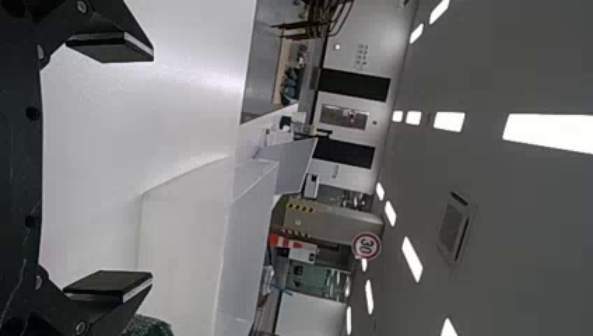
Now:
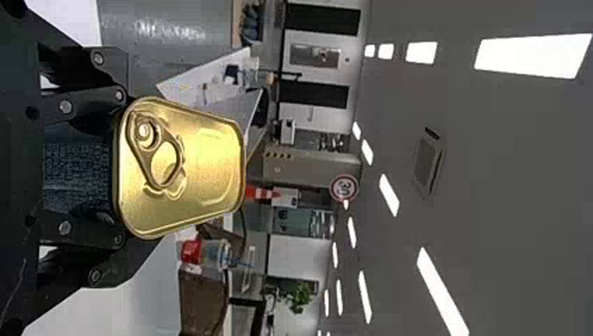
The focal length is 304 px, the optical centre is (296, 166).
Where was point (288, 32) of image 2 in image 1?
[321, 94]
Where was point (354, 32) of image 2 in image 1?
[383, 98]
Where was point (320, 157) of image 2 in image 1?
[342, 214]
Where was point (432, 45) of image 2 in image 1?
[460, 115]
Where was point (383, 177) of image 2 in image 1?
[406, 239]
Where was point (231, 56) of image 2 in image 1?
[285, 109]
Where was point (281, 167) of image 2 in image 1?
[302, 220]
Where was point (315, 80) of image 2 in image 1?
[343, 139]
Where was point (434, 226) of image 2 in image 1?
[460, 295]
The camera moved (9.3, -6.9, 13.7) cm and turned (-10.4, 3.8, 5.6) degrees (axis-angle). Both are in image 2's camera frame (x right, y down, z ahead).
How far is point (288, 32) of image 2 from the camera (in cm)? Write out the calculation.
In image 1: (321, 94)
Lens distortion: small
With the camera's turn undone = (321, 94) rotated by (10.4, -3.8, -5.6) degrees = (291, 31)
Parallax in x = 291 - 288 = 3 px, too small to triangulate
Depth by eye ≈ 1003.6 cm
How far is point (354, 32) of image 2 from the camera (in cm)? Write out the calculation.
In image 1: (383, 98)
Lens distortion: small
With the camera's turn undone = (383, 98) rotated by (10.4, -3.8, -5.6) degrees = (356, 31)
Parallax in x = 356 - 354 = 2 px, too small to triangulate
Depth by eye ≈ 987.4 cm
